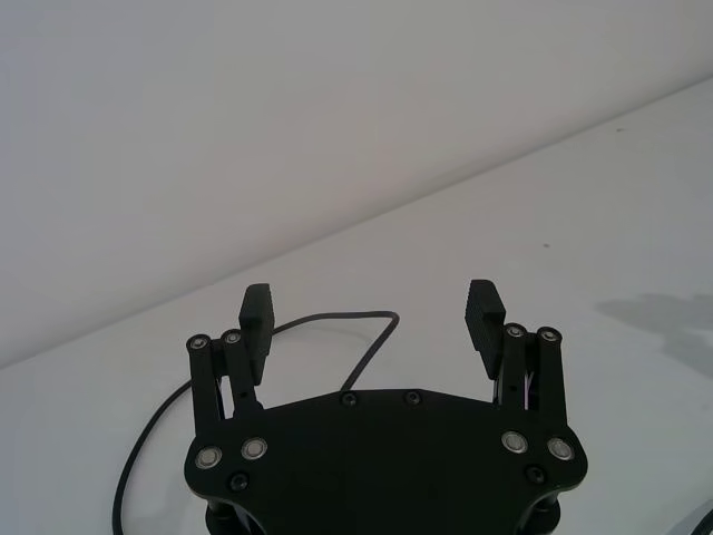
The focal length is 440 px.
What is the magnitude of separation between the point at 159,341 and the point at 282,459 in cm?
39.5

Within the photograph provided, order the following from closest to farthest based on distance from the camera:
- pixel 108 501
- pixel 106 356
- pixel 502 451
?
pixel 502 451, pixel 108 501, pixel 106 356

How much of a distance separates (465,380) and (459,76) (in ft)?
1.263

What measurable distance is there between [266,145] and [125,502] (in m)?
0.340

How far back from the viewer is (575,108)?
2.130ft

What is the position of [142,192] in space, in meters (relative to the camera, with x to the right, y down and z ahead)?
(-0.204, -0.074, 0.416)

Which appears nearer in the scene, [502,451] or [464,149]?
[502,451]

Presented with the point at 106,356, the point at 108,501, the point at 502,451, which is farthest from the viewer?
the point at 106,356

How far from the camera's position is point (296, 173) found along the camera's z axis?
1.593ft

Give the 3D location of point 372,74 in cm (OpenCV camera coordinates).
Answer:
(1.9, -21.8, 48.9)

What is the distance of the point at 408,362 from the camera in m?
0.381

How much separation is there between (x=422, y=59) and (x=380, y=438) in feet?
1.650

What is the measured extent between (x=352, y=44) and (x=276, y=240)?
0.228 meters

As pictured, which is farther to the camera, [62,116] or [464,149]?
[464,149]

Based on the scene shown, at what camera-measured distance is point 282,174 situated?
0.478 metres

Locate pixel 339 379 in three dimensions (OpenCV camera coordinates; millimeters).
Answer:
(-14, 96, 382)

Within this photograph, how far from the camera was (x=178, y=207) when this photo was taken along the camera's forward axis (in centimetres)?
43.8

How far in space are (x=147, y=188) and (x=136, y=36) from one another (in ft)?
0.432

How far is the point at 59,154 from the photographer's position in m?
0.375

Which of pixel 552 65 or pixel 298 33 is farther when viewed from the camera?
pixel 552 65

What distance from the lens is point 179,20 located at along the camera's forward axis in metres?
0.384

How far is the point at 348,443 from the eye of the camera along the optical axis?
0.348ft

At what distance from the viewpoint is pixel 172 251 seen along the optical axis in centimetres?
45.1
